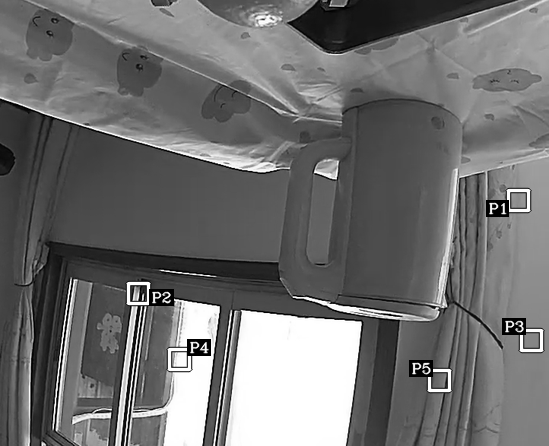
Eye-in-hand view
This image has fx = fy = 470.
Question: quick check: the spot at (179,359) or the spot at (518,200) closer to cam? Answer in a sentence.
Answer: Checking the spot at (179,359) against the spot at (518,200), the one with less depth is the spot at (518,200).

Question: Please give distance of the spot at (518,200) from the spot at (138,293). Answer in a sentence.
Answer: Taking depth into account, the spot at (518,200) and the spot at (138,293) are 1473 mm apart.

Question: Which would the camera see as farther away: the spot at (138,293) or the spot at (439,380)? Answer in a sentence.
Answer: Depth comparison of the spot at (138,293) and the spot at (439,380): the farther is the spot at (138,293).

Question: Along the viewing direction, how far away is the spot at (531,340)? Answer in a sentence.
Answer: The spot at (531,340) has a depth from the camera of 943 mm.

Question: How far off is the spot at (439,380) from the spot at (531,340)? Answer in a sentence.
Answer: The vector from the spot at (531,340) to the spot at (439,380) has a length of 232 mm.

